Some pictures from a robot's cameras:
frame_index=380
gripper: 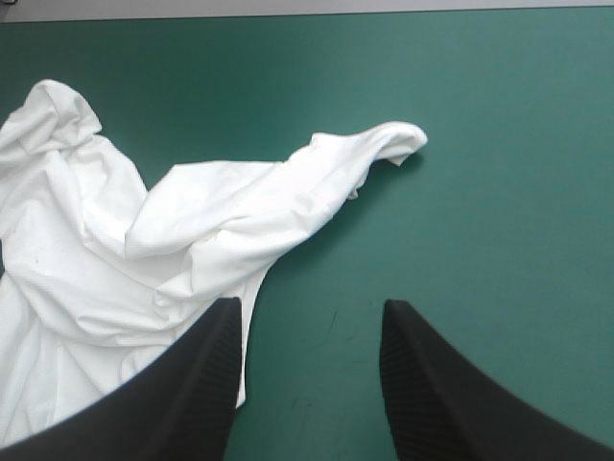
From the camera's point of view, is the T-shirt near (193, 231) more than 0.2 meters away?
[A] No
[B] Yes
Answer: B
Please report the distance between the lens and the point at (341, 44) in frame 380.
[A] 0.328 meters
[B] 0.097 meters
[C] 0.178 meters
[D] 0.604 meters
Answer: D
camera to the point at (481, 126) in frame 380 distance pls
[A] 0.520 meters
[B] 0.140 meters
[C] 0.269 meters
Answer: A
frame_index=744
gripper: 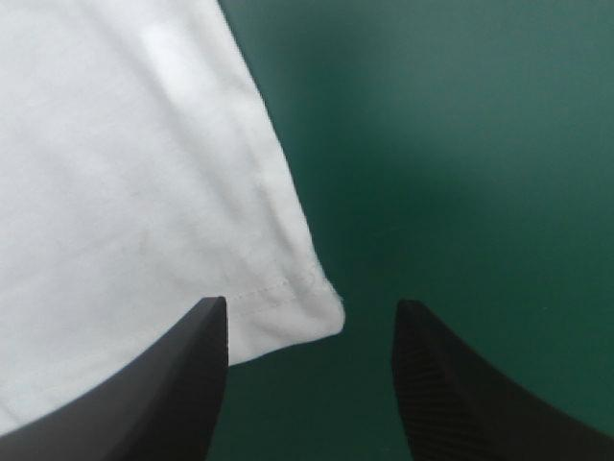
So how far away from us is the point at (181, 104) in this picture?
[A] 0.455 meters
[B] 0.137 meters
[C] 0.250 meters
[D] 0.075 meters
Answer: B
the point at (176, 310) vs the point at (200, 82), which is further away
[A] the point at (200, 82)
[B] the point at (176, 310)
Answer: B
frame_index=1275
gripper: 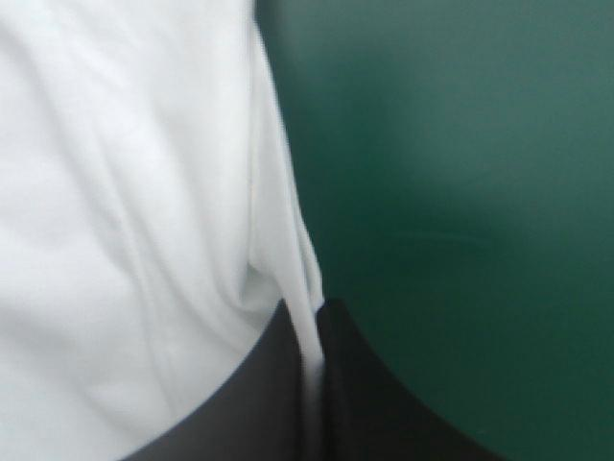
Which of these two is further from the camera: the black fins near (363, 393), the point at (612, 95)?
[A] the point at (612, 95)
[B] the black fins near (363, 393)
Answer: A
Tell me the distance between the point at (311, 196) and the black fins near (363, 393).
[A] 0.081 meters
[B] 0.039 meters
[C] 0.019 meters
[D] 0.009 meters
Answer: A
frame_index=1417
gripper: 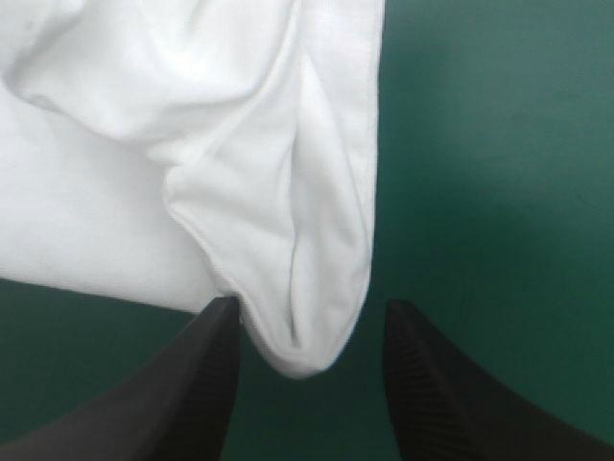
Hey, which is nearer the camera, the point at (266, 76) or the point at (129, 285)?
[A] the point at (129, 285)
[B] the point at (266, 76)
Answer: B
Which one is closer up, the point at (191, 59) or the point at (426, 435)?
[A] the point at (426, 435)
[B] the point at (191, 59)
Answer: A
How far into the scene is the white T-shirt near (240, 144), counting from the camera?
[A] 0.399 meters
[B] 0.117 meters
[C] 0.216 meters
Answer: B
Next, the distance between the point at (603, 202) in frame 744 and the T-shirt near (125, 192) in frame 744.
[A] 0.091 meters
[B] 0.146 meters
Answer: B
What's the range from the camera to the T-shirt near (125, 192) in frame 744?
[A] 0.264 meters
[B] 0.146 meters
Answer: B
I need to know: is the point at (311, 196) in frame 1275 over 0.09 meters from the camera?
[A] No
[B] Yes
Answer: B
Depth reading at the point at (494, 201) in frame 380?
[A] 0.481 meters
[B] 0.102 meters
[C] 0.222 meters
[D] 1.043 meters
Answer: A
